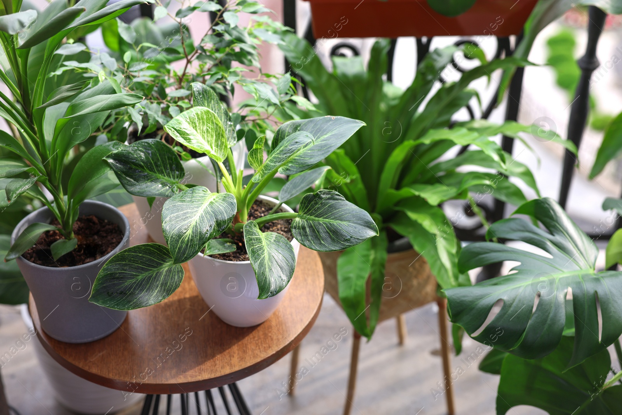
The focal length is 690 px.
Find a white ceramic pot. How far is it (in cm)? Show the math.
Position in the image: (236, 287)
Opposite edges: (222, 320), (271, 198)
Span in pixels = sqrt((271 - 222)^2 + (320 - 198)^2) = 131 px
Real span: about 14.7 cm
Depth = focal length * real span / span in pixels = 690 * 14.7 / 131 = 77.4 cm
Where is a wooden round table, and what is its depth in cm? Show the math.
Position in the image: (191, 338)
Opposite edges: (59, 363), (318, 310)
Span in pixels = sqrt((318 - 59)^2 + (363 - 310)^2) = 264 px
Real span: about 30.7 cm
Depth = focal length * real span / span in pixels = 690 * 30.7 / 264 = 80.2 cm
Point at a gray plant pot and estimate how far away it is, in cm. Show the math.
Position in the image: (73, 285)
Opposite edges: (71, 342), (82, 203)
Span in pixels = sqrt((82 - 71)^2 + (342 - 203)^2) = 139 px
Real span: about 15.5 cm
Depth = focal length * real span / span in pixels = 690 * 15.5 / 139 = 76.9 cm
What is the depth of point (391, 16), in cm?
100.4
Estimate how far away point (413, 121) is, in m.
1.120
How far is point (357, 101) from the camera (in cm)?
112.6
